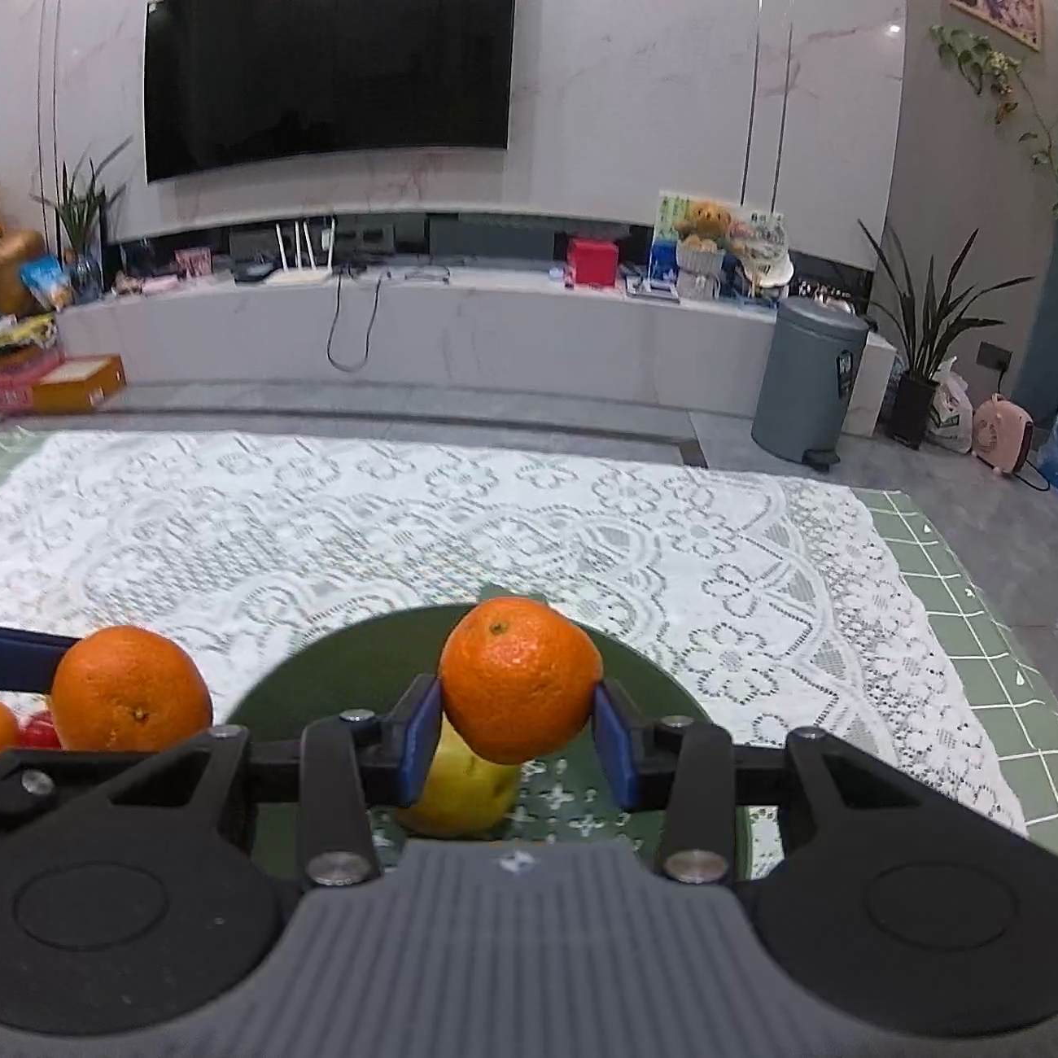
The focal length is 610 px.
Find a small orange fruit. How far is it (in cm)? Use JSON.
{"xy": [521, 670], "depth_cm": 13.4}
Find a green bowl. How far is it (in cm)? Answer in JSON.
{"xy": [363, 666], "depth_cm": 26.0}
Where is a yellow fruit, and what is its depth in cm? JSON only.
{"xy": [467, 795], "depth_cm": 22.9}
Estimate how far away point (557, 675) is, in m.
0.135
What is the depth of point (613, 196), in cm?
159.1
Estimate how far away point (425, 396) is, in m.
1.689
